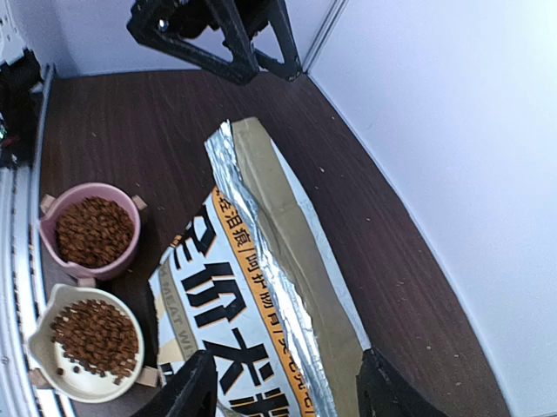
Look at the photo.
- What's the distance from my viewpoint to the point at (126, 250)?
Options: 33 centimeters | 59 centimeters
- 33 centimeters
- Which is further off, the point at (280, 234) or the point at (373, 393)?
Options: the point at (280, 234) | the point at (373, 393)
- the point at (280, 234)
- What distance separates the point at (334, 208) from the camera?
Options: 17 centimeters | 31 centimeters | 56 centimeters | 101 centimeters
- 56 centimeters
